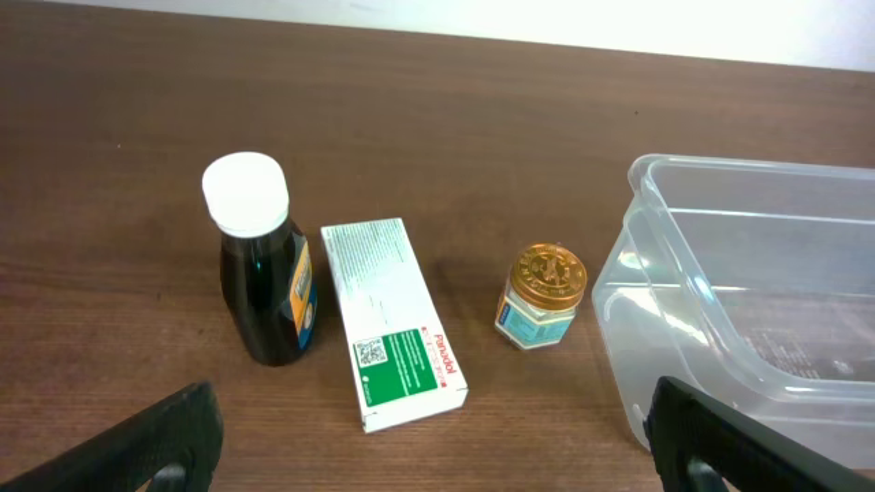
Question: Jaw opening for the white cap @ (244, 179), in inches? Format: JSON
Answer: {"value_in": 1.2}

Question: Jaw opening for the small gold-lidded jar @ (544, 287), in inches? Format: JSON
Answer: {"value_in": 1.5}

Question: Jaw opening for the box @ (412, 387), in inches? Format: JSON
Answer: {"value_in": 1.9}

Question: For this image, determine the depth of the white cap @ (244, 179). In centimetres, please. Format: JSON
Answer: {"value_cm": 17.2}

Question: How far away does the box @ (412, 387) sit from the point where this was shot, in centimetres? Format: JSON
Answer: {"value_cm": 20.8}

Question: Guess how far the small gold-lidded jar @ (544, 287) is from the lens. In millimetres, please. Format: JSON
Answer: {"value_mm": 228}

